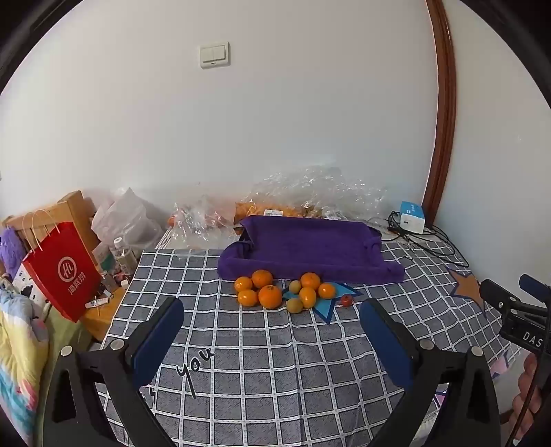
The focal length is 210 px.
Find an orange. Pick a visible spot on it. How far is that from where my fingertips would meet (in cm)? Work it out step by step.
Where the fingertips would meet: pixel (271, 294), depth ≈ 13.1 cm
Orange: pixel (270, 298), depth ≈ 35.4 cm
Ahead = object depth − fingertip depth = 35.4 − 13.1 = 22.3 cm
Right of the fingertips ≈ -0.2 cm
Down from the fingertips ≈ 6.8 cm
Distance = √(ahead² + right² + down²) = √(22.3² + (-0.2)² + 6.8²) = 23.3 cm
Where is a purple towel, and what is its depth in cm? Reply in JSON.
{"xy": [339, 250], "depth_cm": 50.6}
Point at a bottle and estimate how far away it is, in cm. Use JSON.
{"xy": [123, 253], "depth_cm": 49.6}
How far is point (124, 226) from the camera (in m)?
0.55
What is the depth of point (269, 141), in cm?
60.1
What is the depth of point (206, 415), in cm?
19.6
